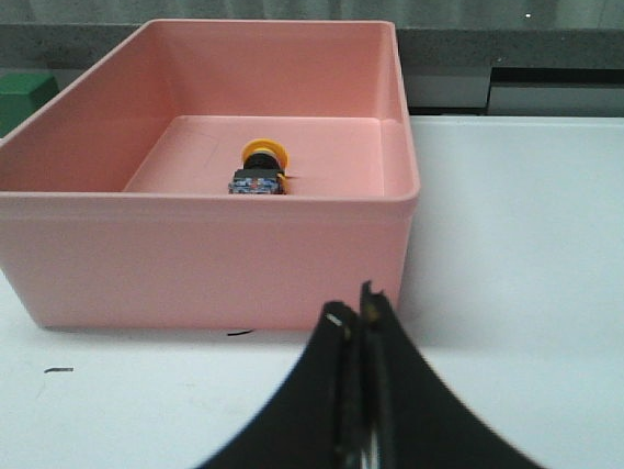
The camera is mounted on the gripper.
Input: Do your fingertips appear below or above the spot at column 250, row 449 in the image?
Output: above
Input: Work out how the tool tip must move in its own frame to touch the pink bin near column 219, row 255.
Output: left: 0.073 m / down: 0.064 m / forward: 0.164 m
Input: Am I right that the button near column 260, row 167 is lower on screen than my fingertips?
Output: no
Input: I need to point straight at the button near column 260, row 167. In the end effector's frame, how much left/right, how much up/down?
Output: left: 0.075 m / down: 0.062 m
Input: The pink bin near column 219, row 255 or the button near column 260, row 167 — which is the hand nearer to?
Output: pink bin
